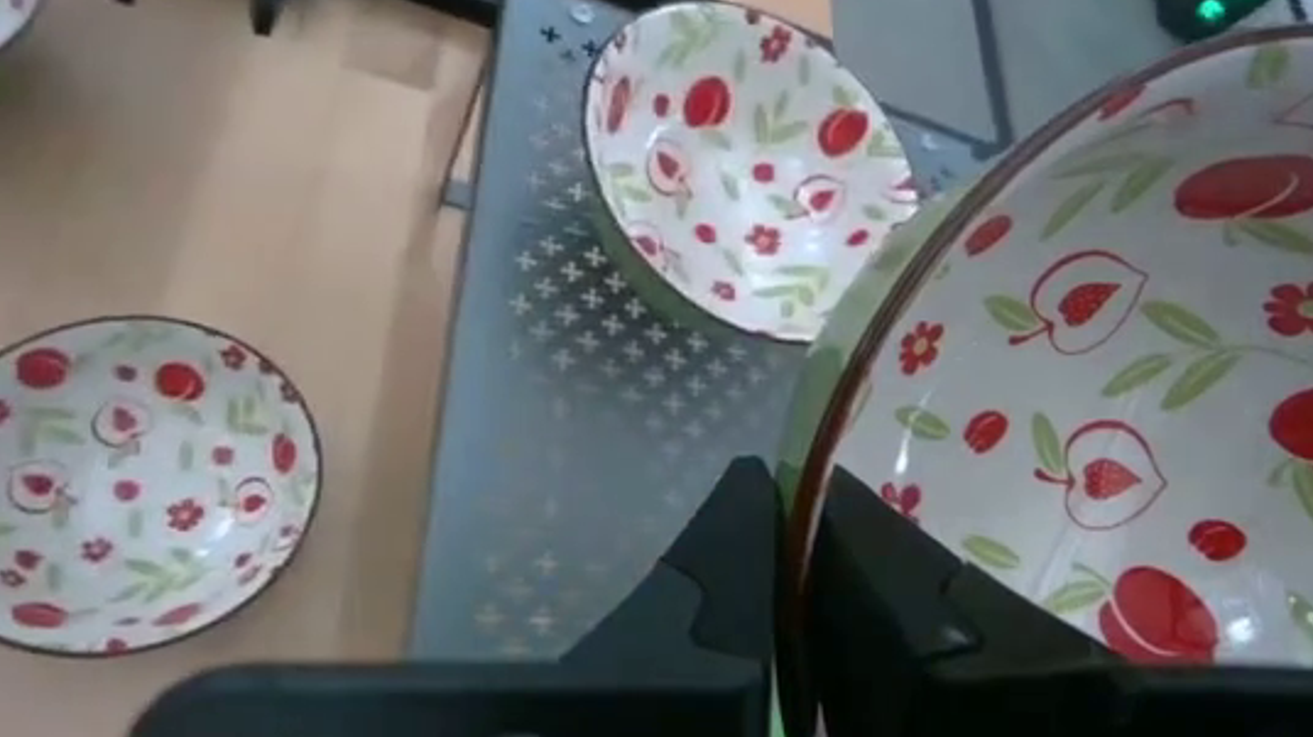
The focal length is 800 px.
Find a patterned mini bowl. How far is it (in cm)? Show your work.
Pixel: (116, 451)
Edges: (116, 319), (116, 652)
Span in pixels = 652 - 319 = 333 px
Actual span ≈ 11.9 cm
Depth = focal length × actual span / span in pixels = 800 × 11.9 / 333 = 28.6 cm
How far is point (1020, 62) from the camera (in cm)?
222.1
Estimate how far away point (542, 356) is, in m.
0.255
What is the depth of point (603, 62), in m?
0.233
